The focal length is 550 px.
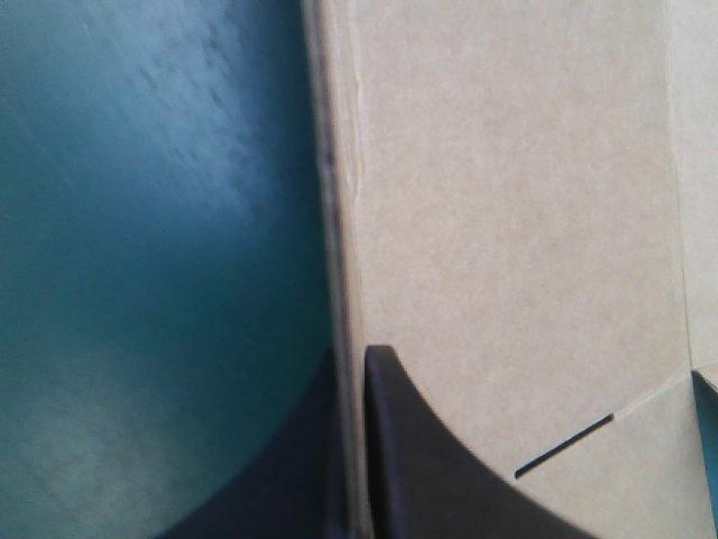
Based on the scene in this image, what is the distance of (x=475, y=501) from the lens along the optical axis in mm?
65

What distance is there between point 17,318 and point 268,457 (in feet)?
0.59

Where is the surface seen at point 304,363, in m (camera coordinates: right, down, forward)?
(-0.021, 0.051, 0.235)

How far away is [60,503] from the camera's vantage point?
0.744 ft

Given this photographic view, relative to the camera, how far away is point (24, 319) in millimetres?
214

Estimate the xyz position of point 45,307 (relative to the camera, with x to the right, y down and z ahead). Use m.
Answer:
(-0.119, 0.025, 0.215)

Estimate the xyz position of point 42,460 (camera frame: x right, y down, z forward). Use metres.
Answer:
(-0.125, 0.088, 0.224)

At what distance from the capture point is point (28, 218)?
21.3cm

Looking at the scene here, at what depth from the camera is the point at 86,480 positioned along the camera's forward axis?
0.746ft

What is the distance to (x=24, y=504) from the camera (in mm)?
225

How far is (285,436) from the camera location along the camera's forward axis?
0.08m

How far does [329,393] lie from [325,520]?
34 millimetres

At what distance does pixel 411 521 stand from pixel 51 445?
0.21 m

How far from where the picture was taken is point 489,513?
62mm

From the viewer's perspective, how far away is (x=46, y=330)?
0.709ft

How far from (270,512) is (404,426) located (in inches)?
1.07
